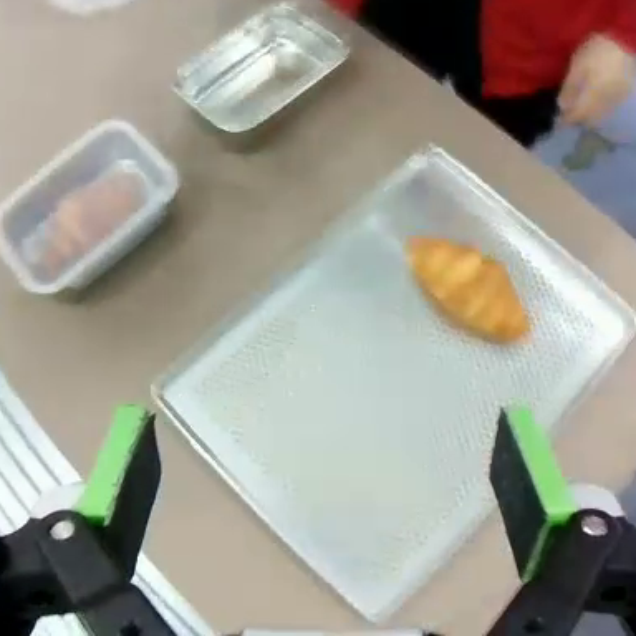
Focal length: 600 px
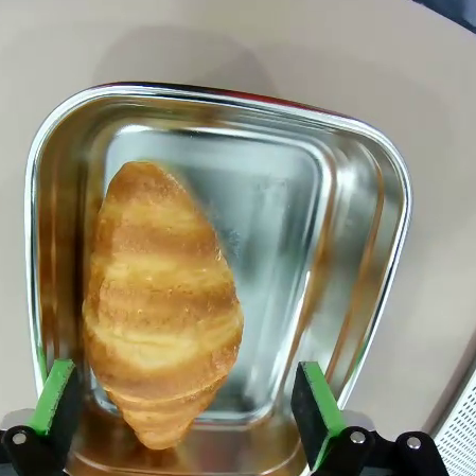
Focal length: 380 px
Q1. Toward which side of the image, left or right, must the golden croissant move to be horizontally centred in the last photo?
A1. right

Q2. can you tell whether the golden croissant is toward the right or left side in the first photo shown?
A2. right

